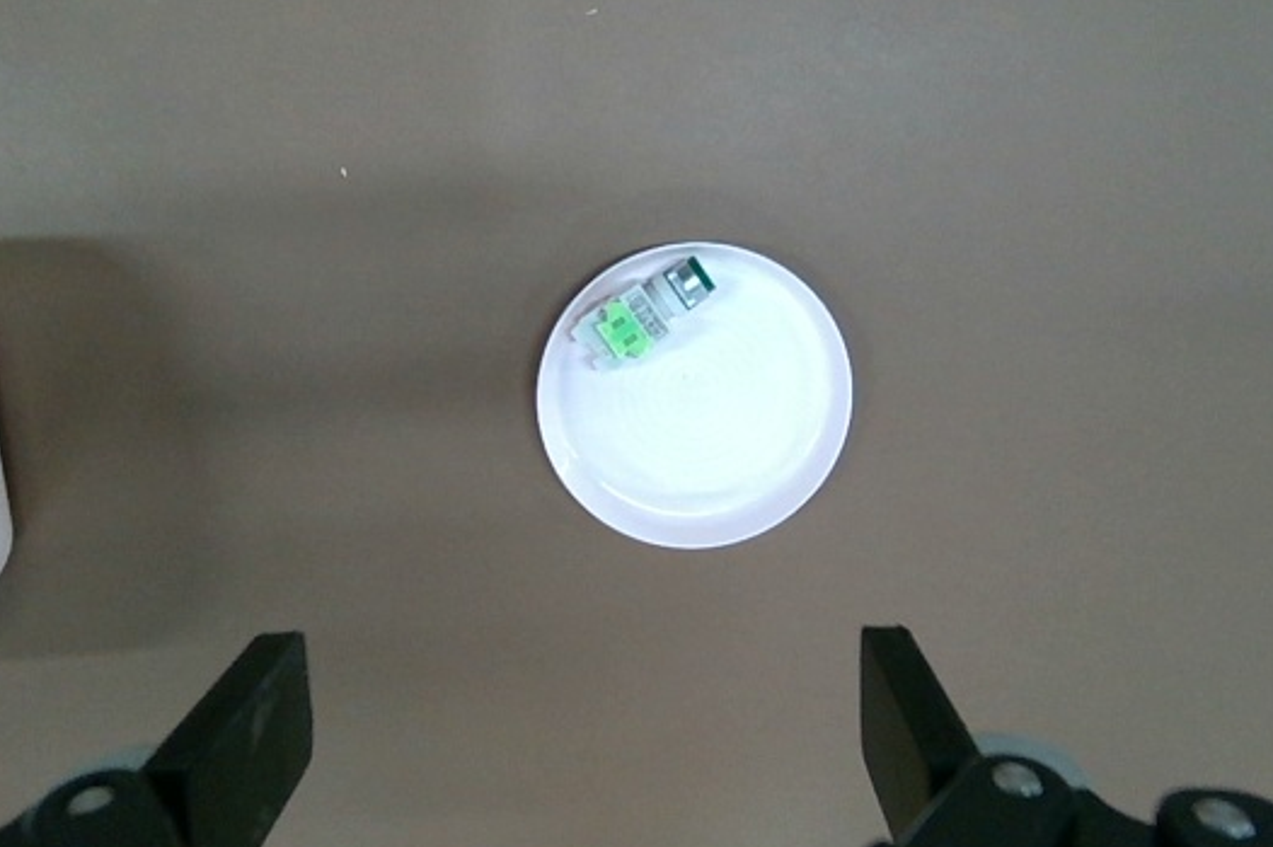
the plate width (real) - 184 mm
